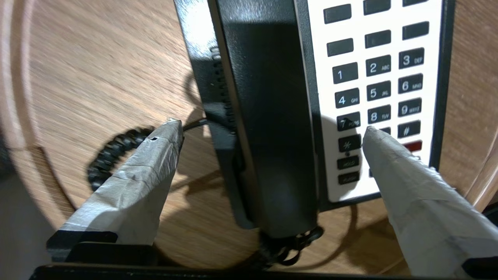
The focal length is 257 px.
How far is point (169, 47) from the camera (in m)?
0.19
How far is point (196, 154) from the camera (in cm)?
20.9
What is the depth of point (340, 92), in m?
0.17
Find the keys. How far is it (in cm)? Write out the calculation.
Position in the image: (376, 91)
Endpoints: (367, 93), (390, 88)
Size in pixels = √((390 − 367)² + (93 − 88)²) = 24 px
Physical size ≈ 1.6 cm
Distance from the camera = focal length × physical size / size in pixels = 257 × 1.6 / 24 = 17.1 cm
